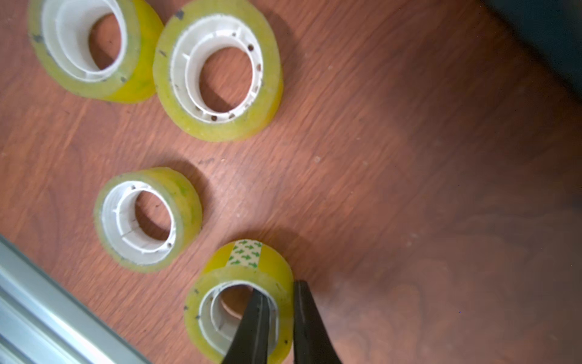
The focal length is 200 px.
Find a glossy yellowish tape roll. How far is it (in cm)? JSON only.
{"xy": [144, 254], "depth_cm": 9.2}
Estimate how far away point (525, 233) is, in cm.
9.0
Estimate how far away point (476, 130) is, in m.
0.09
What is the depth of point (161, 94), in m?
0.08
